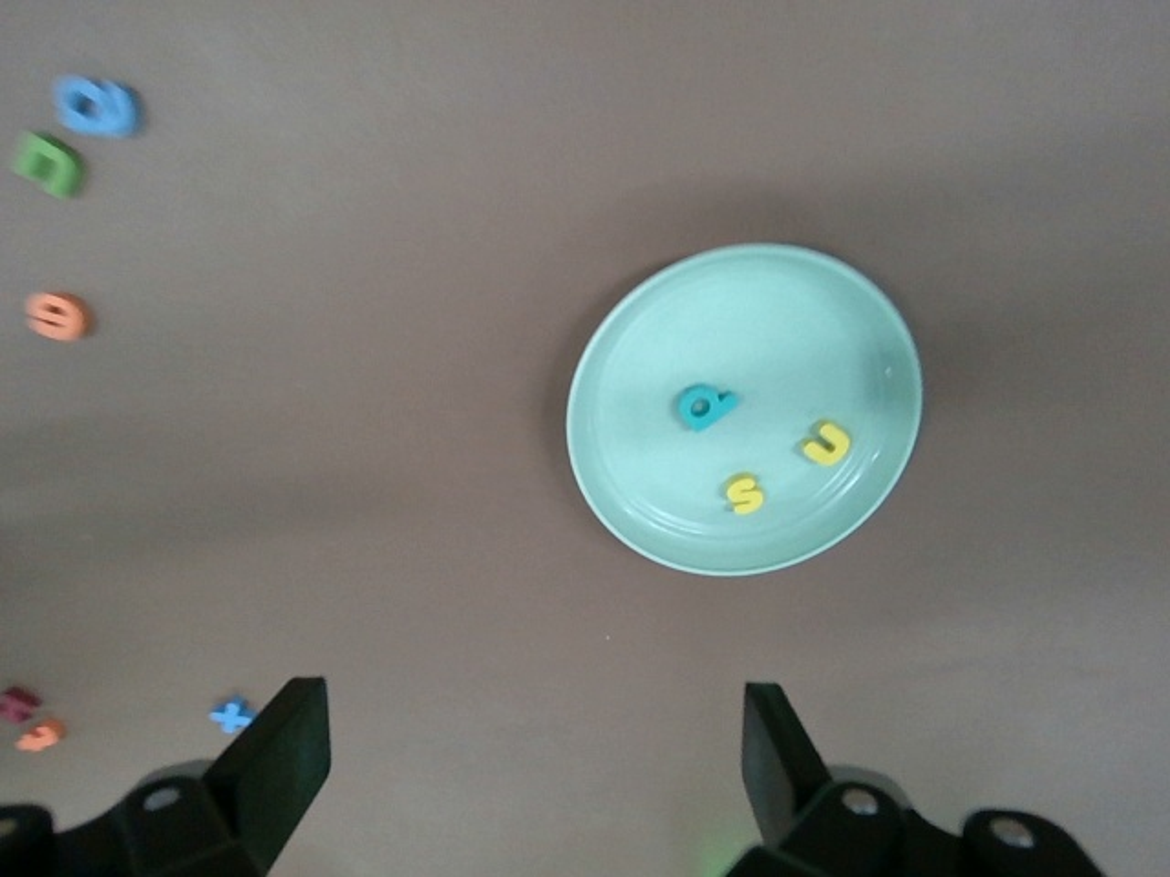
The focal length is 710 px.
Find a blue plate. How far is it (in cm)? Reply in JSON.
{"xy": [770, 324], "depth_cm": 39.0}
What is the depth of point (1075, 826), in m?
0.571
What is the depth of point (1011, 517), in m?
0.452
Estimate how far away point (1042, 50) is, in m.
0.344
